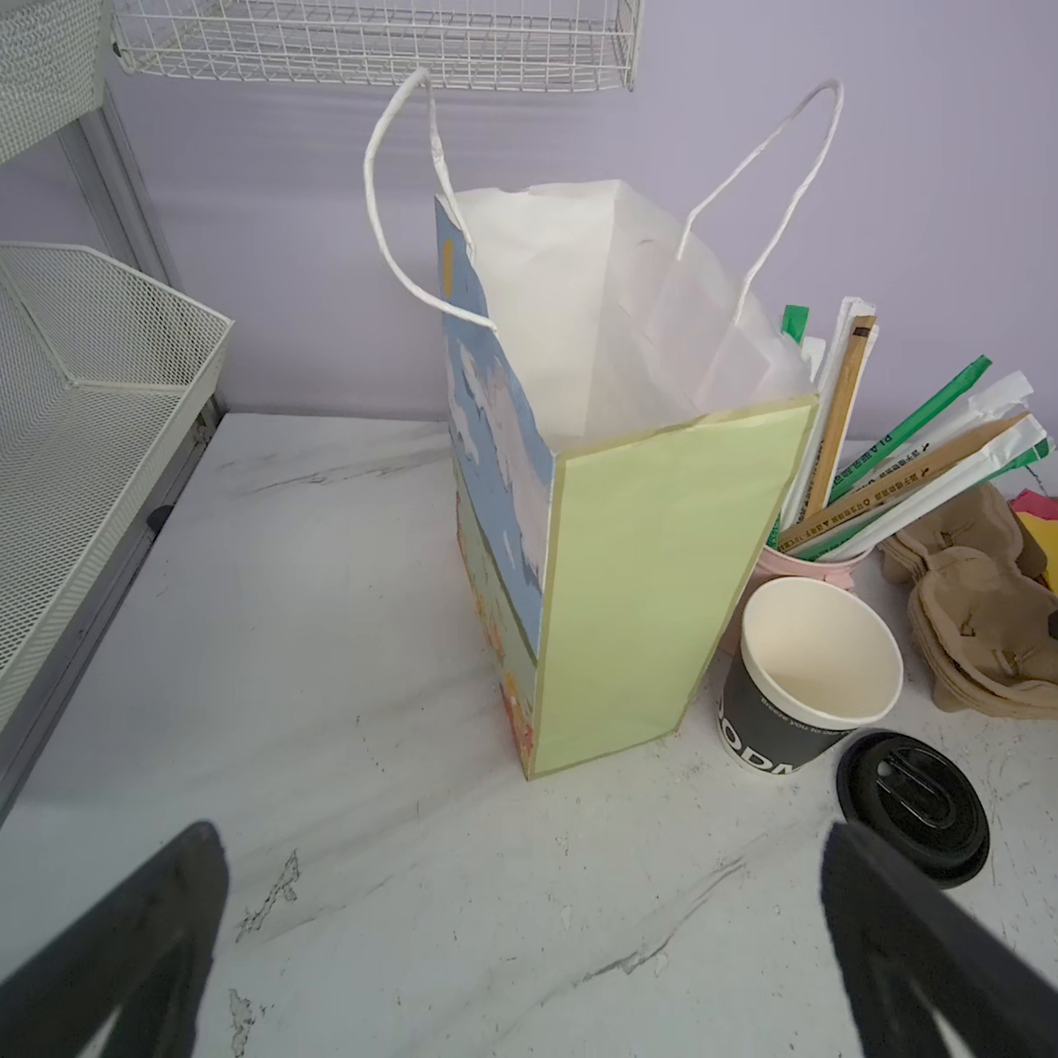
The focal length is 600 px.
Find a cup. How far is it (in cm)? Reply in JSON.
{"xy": [814, 681], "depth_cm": 37.9}
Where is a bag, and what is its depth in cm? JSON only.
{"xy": [631, 398], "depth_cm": 38.7}
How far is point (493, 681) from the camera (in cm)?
43.8
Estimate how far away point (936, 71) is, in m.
0.43
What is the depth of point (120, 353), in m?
0.41
